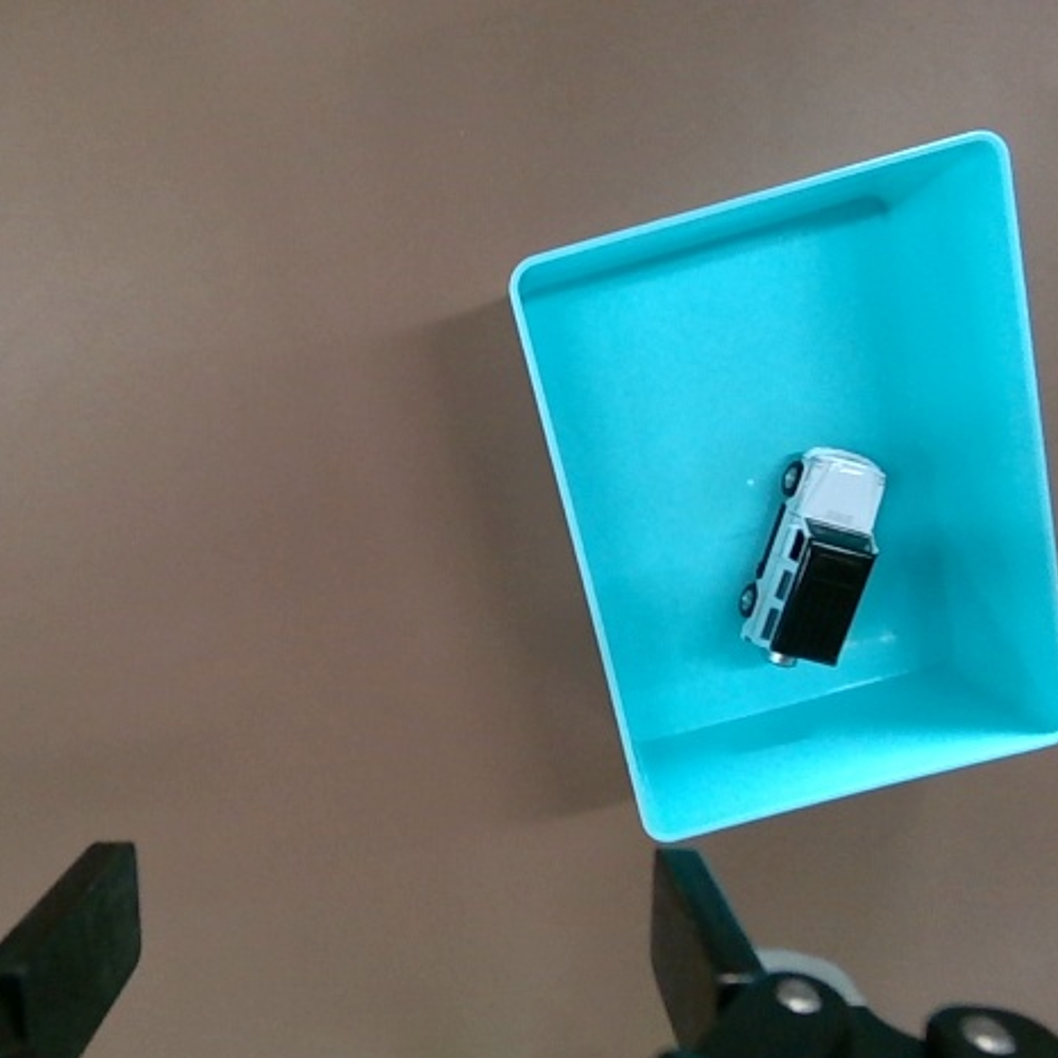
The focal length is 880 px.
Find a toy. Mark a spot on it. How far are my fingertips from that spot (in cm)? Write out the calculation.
Where the fingertips would meet: pixel (403, 868), depth ≈ 16.4 cm
Toy: pixel (802, 600), depth ≈ 50.5 cm
Forward = object depth - fingertip depth = 50.5 - 16.4 = 34.1 cm
Right of the fingertips ≈ 20.7 cm
Down from the fingertips ≈ -3.0 cm
Total distance = √(forward² + right² + down²) = √(34.1² + 20.7² + (-3.0)²) = 40.0 cm
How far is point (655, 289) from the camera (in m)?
0.516
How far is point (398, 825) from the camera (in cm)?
59.1
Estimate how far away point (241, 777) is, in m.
0.581
